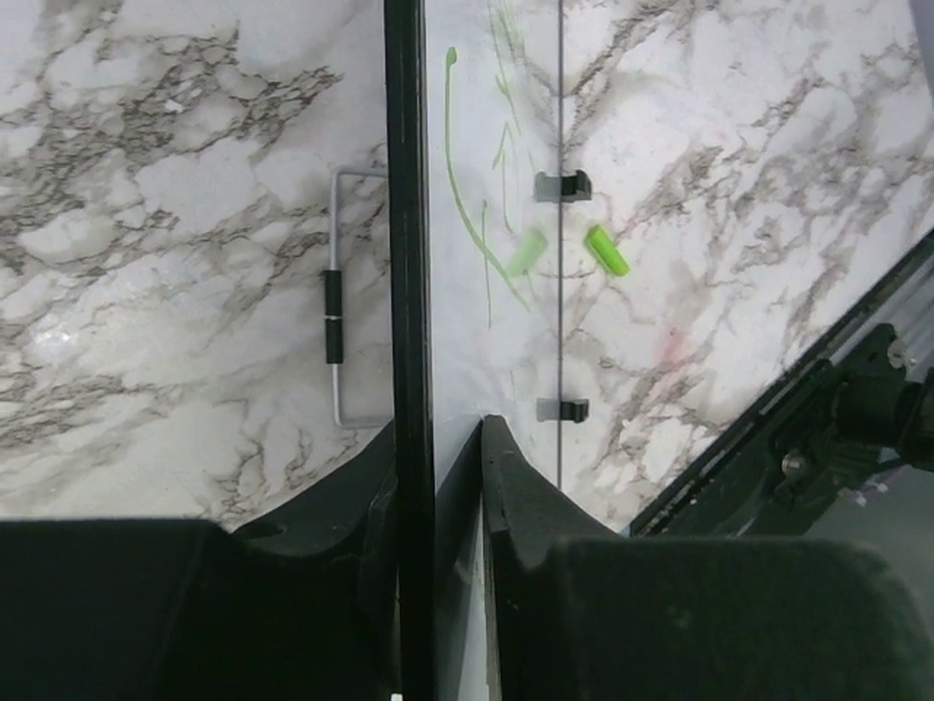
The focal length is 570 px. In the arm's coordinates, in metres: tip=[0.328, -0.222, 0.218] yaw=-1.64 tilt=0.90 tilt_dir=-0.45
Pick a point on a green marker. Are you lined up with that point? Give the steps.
Green marker: at (599, 240)
Going straight down, the gripper lands at: (313, 371)
Gap right in the image ≈ 0.201 m
Gap up in the image ≈ 0.086 m
Image right, in the arm's axes = (cos(yaw), sin(yaw)) = (cos(-1.64), sin(-1.64)) = (-0.069, -0.998)
Image up, in the arm's axes = (-sin(yaw), cos(yaw)) = (0.998, -0.069)
Move = gap right × image right + gap up × image up = 0.201 × (-0.069, -0.998) + 0.086 × (0.998, -0.069) = (0.072, -0.207) m
New position = tip + move = (0.328, -0.222) + (0.072, -0.207) = (0.400, -0.429) m
Distance to move = √(0.072² + (-0.207)²) = 0.219 m
Lined up (within 0.02 m)? 0.219 ≥ 0.02, so no
